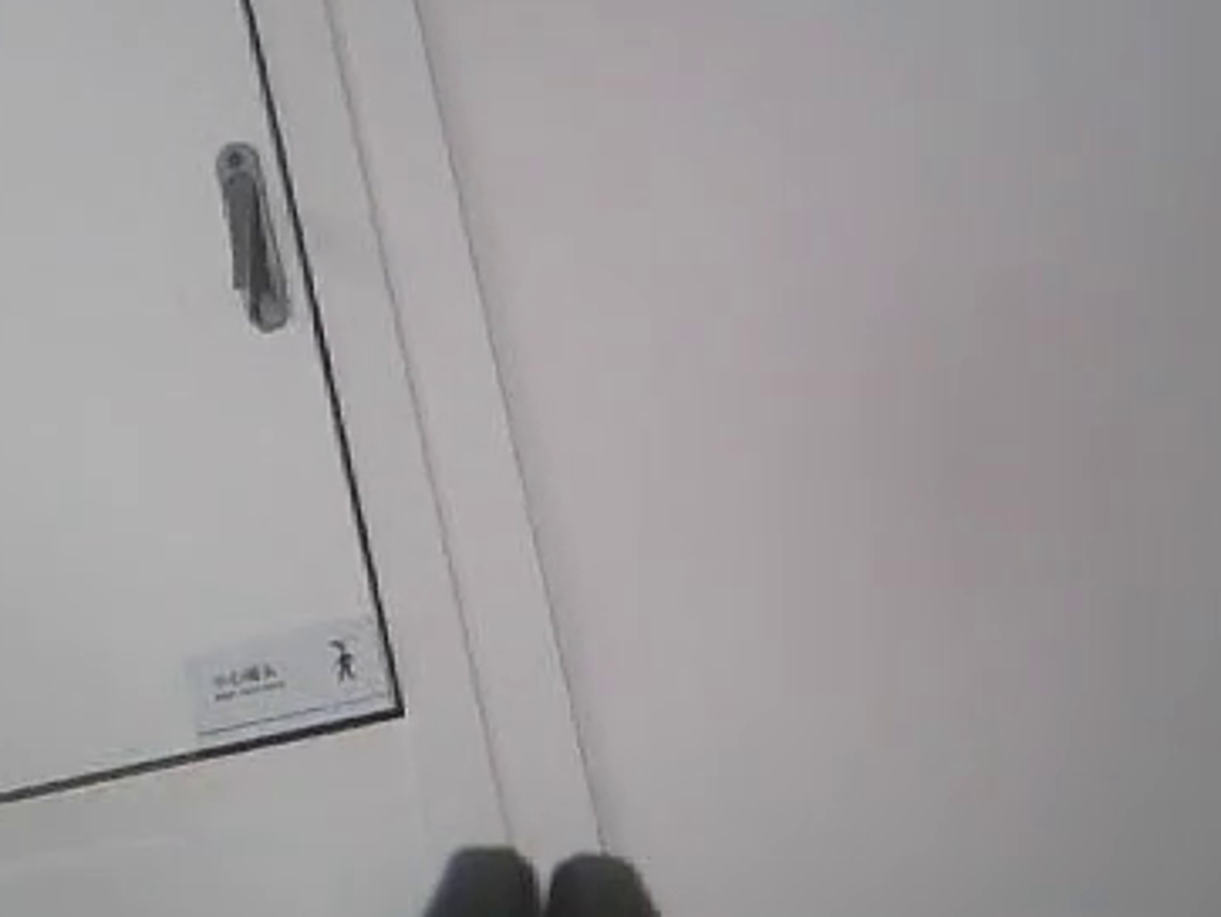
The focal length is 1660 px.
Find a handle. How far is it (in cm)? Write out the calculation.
Position in the image: (251, 237)
Edge pixels: (232, 143), (270, 331)
Size in the image = sqrt((270 - 232)^2 + (331 - 143)^2) = 192 px
Physical size ≈ 13.5 cm
Distance from the camera = focal length * physical size / size in the image = 1660 * 13.5 / 192 = 116.7 cm
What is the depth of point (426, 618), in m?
1.197
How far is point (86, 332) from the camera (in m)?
1.227
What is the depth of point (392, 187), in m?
1.190
